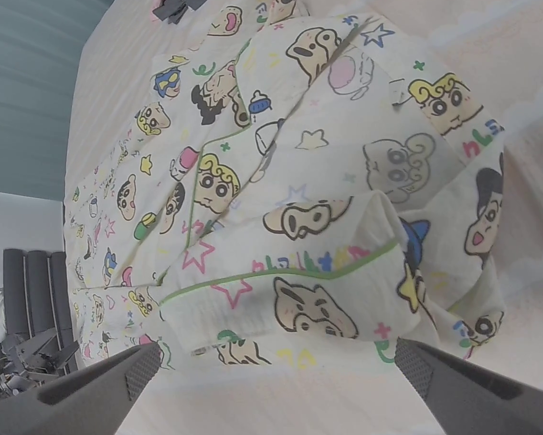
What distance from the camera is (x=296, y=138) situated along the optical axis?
0.178m

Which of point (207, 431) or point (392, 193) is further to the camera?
point (207, 431)

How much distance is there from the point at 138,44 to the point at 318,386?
2.019ft

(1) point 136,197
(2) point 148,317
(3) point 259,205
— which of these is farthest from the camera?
(1) point 136,197

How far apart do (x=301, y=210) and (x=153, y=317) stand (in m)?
0.180

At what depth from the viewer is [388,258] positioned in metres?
0.093

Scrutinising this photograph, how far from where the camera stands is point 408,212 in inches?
4.30

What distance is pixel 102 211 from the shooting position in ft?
1.022

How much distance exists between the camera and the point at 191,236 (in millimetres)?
189

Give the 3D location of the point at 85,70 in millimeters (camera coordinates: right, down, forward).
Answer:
(-672, -536, 682)

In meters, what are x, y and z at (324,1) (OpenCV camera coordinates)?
(0.048, -0.197, 0.180)

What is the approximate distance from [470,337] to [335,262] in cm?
8.1

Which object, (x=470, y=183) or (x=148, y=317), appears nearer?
(x=470, y=183)

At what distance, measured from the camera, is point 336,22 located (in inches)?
5.95

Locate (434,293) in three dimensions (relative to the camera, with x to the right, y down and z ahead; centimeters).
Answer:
(8.6, 4.0, 11.2)

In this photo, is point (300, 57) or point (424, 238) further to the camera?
point (300, 57)

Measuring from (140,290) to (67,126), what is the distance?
5.854 ft

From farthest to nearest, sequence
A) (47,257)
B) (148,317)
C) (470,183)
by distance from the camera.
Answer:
1. (47,257)
2. (148,317)
3. (470,183)

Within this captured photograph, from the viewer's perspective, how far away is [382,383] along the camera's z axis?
125 millimetres

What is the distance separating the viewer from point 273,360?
0.162 metres

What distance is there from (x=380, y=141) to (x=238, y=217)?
0.382 ft

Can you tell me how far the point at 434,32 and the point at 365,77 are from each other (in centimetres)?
6.3

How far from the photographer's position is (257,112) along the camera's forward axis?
187 mm
